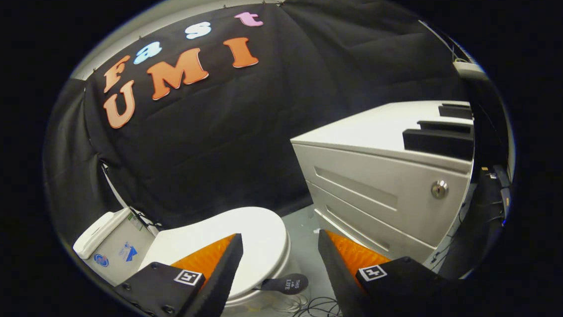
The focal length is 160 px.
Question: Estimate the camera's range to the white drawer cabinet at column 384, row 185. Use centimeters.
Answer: Somewhere near 19.8 centimeters.

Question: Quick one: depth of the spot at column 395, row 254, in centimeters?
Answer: Around 18.9 centimeters.

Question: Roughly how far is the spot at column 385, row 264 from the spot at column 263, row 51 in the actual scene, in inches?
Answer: Roughly 45.4 inches in a straight line.

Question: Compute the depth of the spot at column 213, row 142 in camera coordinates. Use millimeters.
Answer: 881 millimeters from the camera.

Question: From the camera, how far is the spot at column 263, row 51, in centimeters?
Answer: Around 79.7 centimeters.

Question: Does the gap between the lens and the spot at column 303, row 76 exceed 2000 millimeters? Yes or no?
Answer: No.

